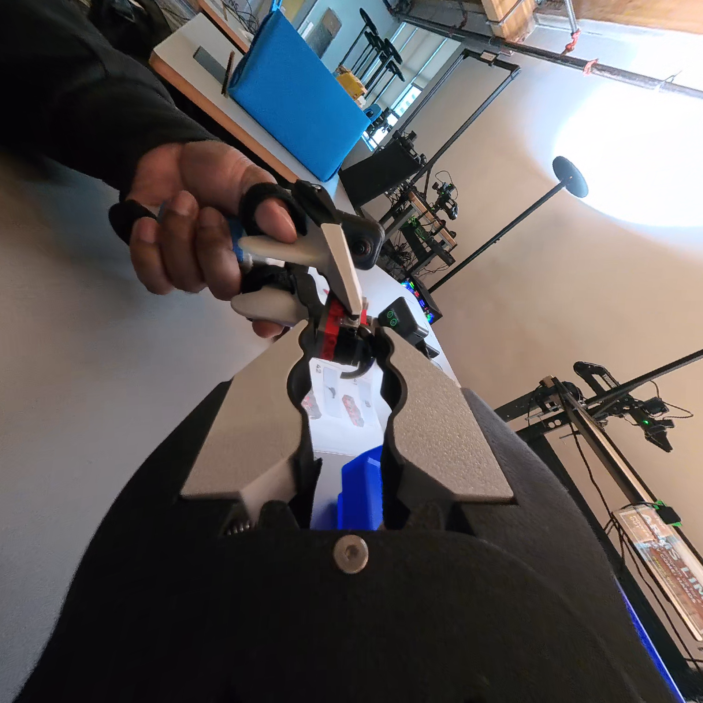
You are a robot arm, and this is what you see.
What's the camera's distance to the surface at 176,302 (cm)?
Approx. 23.6 cm.
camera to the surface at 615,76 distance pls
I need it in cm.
Approx. 254.4 cm.
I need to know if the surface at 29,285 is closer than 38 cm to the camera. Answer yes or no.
Yes.
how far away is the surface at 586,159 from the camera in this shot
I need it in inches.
Approx. 104.5 in.
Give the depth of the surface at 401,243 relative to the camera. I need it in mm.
Approx. 3388 mm.
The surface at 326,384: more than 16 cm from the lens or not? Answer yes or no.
Yes.
